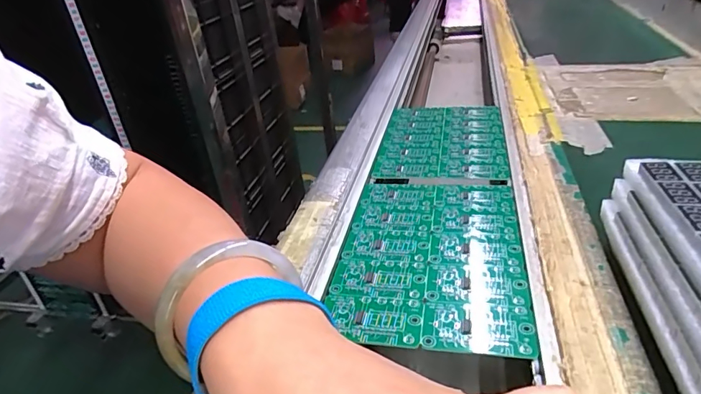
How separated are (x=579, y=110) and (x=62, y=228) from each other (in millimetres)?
499

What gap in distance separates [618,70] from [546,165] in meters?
0.32

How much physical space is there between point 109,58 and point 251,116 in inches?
11.44

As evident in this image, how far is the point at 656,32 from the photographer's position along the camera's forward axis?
2.751 ft

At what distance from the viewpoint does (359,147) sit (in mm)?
472

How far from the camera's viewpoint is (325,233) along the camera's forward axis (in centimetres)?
34.3

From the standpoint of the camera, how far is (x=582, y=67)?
2.105 feet

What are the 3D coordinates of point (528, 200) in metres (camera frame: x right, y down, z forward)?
(0.140, 0.003, 0.361)

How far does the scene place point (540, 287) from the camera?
0.901ft

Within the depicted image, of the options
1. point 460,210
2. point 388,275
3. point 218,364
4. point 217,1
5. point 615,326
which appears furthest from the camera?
point 217,1

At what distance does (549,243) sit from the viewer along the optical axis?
0.30 m

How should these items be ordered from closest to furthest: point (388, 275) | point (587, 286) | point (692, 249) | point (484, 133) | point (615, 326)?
point (692, 249) → point (615, 326) → point (587, 286) → point (388, 275) → point (484, 133)

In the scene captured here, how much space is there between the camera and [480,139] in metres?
0.49

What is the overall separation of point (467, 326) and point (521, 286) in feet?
0.16

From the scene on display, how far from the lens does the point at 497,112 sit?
53.6cm

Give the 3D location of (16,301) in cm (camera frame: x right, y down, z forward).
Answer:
(-88.6, 27.7, 121.1)

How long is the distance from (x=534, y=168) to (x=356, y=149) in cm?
17.2

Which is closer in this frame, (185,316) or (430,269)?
(185,316)

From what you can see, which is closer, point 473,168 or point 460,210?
point 460,210

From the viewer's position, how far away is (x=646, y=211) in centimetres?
24.0

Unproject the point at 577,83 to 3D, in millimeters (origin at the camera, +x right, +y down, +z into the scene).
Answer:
(294, -147, 590)

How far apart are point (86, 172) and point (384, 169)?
268 mm
